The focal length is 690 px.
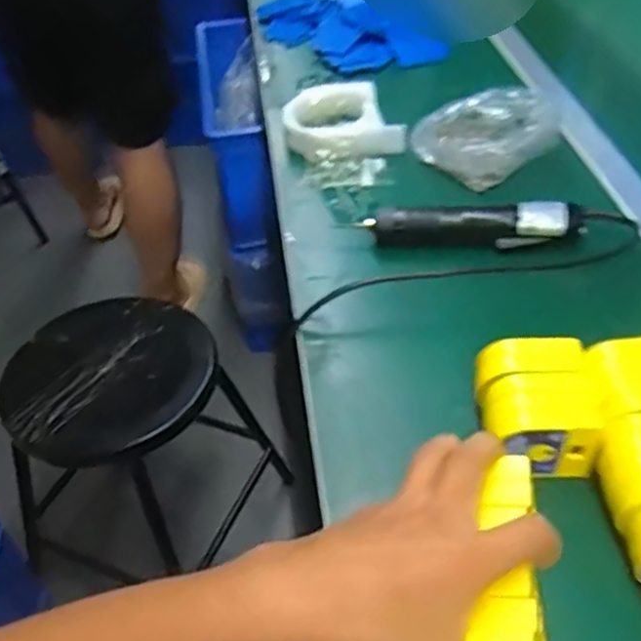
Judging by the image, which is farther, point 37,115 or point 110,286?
point 37,115

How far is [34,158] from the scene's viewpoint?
1.888 metres

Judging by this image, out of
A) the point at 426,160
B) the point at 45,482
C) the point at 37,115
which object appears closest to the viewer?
the point at 426,160

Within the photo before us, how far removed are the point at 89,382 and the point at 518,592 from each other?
0.756 meters

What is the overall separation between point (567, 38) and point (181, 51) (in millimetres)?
976

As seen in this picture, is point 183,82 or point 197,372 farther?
point 183,82

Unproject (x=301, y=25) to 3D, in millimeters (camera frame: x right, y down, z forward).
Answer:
(-29, -456, 1067)

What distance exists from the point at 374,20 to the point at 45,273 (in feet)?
3.889

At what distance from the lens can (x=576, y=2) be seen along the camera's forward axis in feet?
4.995

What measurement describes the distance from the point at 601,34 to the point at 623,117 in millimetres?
201

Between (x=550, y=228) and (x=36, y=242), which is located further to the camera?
(x=36, y=242)

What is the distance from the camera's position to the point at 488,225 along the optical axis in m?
0.655

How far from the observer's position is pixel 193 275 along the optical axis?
170.9 centimetres

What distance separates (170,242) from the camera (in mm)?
1490

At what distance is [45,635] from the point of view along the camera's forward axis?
1.099 feet

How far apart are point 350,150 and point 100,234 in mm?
1167

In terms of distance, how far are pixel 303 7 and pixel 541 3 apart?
28.75 inches

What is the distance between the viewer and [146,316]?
103.9cm

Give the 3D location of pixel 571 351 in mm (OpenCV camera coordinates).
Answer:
(184, 23, 506)

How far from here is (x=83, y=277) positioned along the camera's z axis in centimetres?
149.9

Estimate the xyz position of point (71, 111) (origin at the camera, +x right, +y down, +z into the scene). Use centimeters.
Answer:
(-67.5, -56.6, 186.1)

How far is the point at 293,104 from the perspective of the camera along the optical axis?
842 millimetres

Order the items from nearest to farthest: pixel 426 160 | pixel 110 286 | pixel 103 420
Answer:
pixel 426 160 < pixel 103 420 < pixel 110 286
